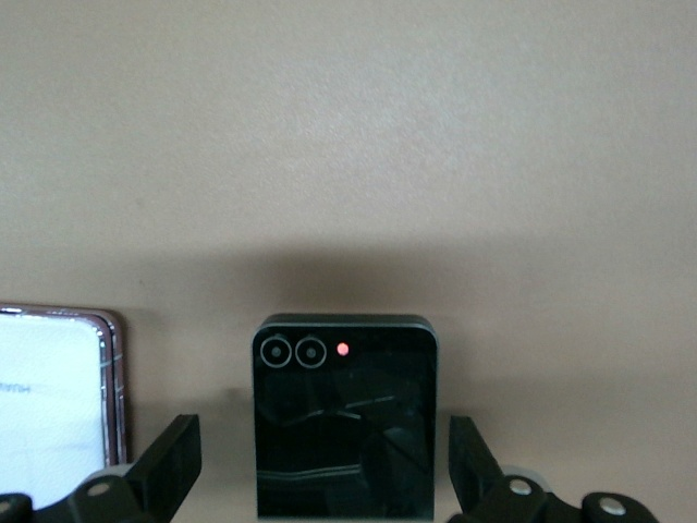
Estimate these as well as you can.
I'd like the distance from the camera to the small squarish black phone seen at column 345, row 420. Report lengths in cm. About 15.8cm.
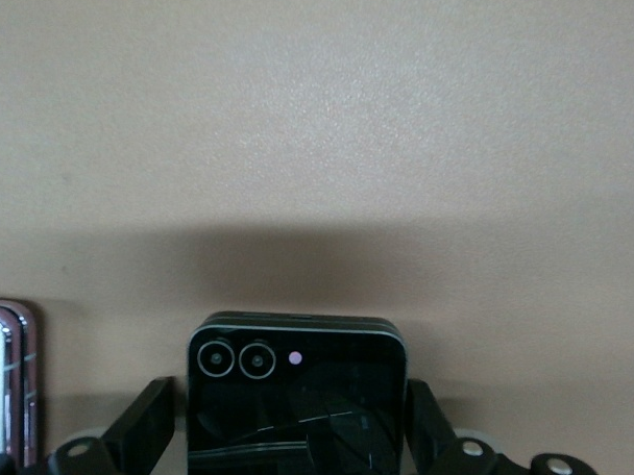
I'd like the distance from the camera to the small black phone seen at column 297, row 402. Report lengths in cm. About 12.8cm.
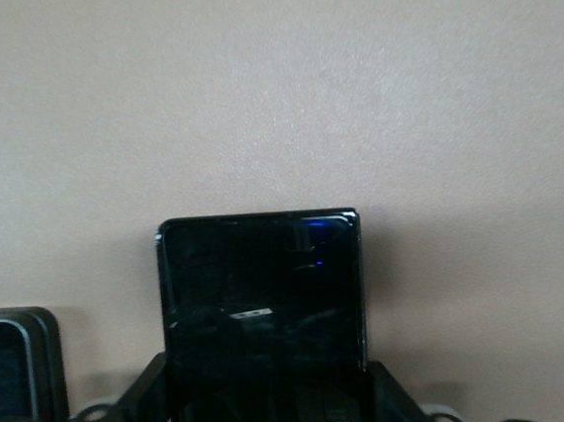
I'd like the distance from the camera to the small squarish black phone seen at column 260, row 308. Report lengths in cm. About 12.5cm.
